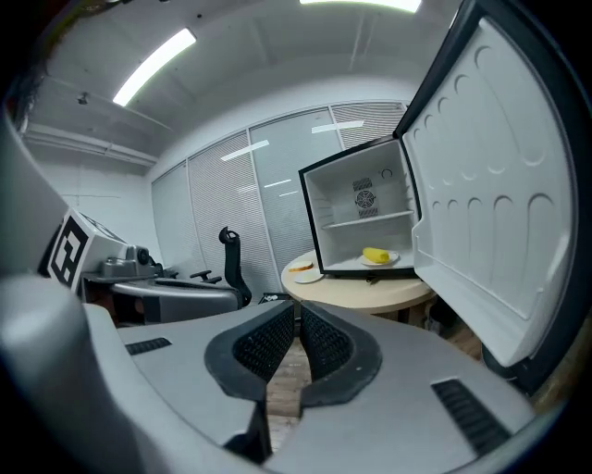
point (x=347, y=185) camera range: 25in.
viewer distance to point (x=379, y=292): 15in.
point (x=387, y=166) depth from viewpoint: 20in.
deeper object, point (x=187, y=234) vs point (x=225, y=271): Point (x=187, y=234).
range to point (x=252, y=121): 59in.
